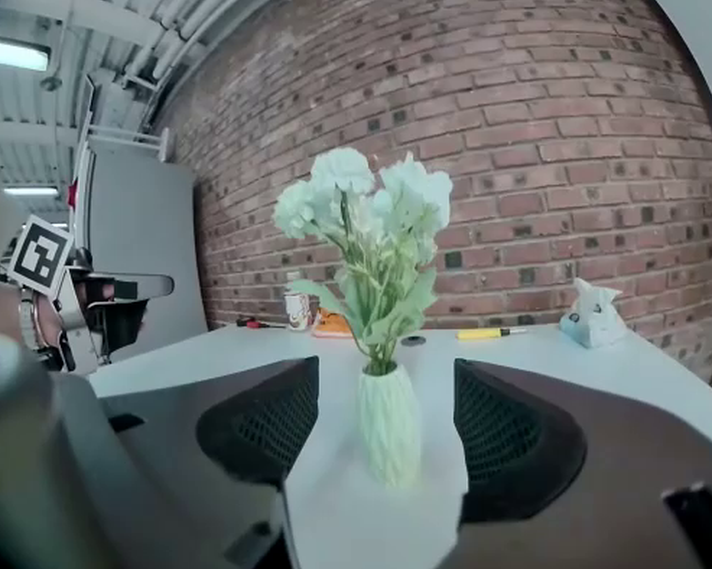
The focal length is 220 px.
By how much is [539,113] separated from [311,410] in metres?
0.680

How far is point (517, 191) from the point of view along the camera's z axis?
0.393 metres

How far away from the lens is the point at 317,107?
0.592 m

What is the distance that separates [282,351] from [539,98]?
89.3 cm

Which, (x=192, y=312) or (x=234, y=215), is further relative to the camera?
(x=192, y=312)

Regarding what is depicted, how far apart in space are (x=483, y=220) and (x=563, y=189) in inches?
8.35

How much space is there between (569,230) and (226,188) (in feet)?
4.081

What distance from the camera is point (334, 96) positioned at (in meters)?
0.556

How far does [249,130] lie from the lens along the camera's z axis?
29.83 inches

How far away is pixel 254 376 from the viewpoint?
7.5 cm

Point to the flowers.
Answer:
(366, 201)

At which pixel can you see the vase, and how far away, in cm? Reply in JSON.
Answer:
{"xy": [390, 425], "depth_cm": 14.9}

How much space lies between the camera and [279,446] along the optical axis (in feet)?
0.227

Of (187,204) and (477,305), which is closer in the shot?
(477,305)

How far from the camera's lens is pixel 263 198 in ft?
2.513

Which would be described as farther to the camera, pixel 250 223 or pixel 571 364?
pixel 250 223

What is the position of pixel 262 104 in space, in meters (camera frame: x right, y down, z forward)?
(-0.412, -0.720, 0.705)

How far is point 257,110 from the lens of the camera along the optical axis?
2.364ft

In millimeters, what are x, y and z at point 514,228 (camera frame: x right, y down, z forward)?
(364, -123, 414)
